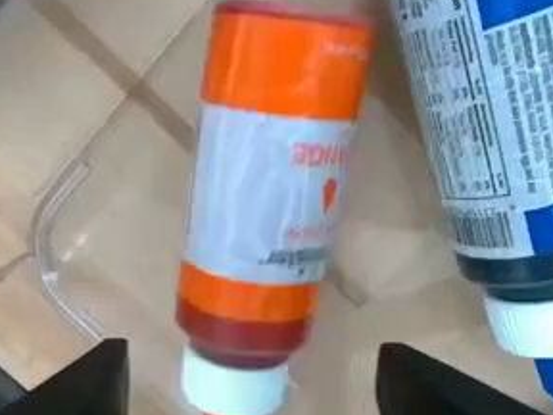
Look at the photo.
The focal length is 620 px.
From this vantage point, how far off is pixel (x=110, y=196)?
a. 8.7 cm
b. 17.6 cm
b
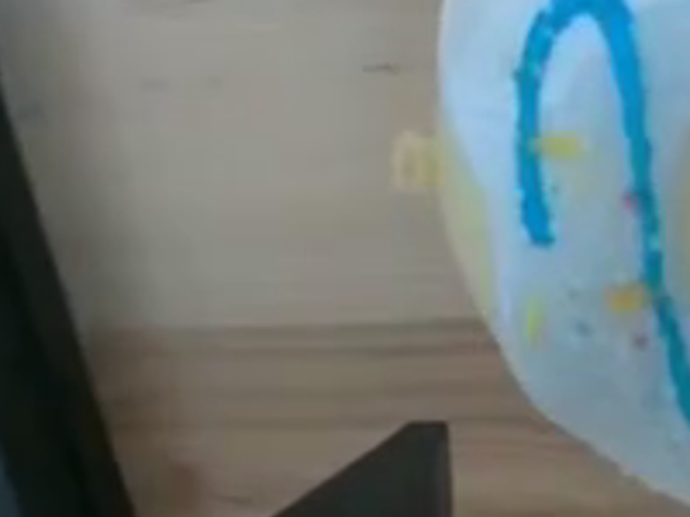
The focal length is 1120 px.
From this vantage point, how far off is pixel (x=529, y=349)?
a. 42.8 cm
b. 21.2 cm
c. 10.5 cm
c
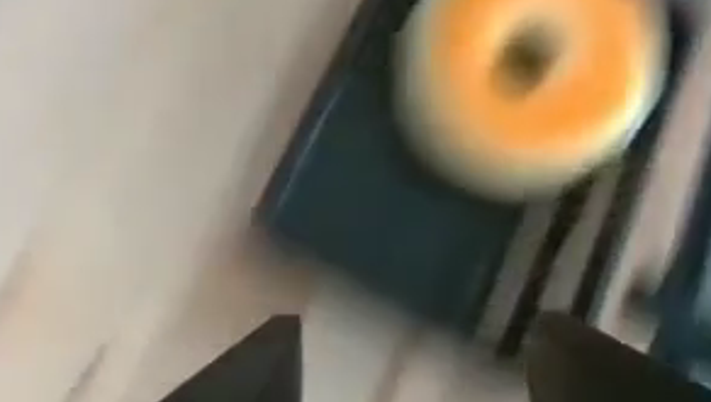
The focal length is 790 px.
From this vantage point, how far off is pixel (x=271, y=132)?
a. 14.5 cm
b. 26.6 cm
b
